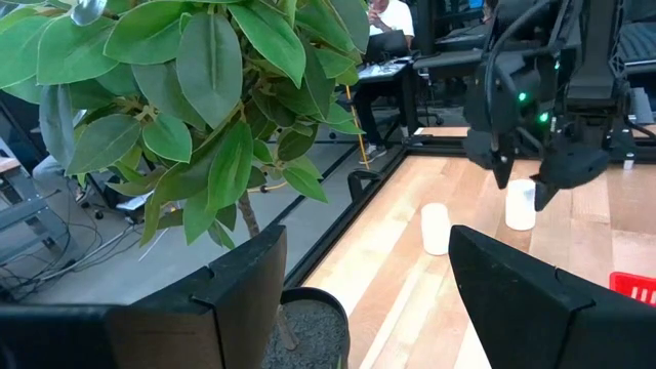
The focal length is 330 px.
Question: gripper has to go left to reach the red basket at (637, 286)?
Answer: No.

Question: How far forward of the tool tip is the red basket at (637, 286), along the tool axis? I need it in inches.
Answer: ~7.1in.

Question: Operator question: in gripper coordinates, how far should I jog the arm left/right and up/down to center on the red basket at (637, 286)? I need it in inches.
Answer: Right 11.6in, down 5.9in.

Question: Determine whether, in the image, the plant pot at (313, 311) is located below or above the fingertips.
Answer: Below.

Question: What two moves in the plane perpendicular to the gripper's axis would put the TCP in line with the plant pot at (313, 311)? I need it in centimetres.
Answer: Left 3.0cm, down 19.0cm.

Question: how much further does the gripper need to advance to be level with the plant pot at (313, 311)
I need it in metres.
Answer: ~0.194m.

